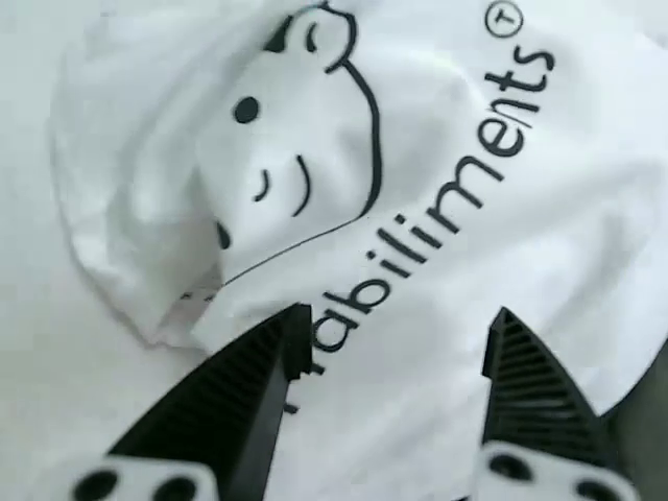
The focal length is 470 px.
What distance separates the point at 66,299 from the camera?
9.39 inches

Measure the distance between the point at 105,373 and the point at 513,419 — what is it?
0.204 metres

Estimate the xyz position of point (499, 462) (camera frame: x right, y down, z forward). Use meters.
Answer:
(0.026, 0.034, 0.075)

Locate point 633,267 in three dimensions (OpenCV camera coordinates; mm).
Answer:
(145, 8, 229)

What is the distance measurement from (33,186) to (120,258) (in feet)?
0.215

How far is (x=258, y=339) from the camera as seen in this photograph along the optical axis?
0.370 ft

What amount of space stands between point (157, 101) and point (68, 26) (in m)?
0.079

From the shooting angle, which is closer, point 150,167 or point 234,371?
point 234,371

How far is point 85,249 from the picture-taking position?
24.4cm

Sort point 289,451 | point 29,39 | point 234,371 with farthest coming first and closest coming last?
point 29,39 → point 289,451 → point 234,371

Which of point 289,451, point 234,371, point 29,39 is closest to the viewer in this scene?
point 234,371

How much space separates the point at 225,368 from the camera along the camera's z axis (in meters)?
0.104

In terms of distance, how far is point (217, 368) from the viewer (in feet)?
0.339

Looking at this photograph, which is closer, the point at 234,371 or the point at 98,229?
the point at 234,371

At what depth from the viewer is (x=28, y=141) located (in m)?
0.261

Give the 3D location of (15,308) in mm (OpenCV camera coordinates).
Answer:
(-161, 29, 238)

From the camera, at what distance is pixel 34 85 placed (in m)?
0.270

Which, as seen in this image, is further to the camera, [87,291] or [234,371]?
[87,291]

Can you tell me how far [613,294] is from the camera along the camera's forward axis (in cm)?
22.8

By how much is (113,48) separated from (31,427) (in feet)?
0.683

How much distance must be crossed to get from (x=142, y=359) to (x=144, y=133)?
122 mm

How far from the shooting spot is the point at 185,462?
0.263 ft

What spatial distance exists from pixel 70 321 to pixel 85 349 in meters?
0.016
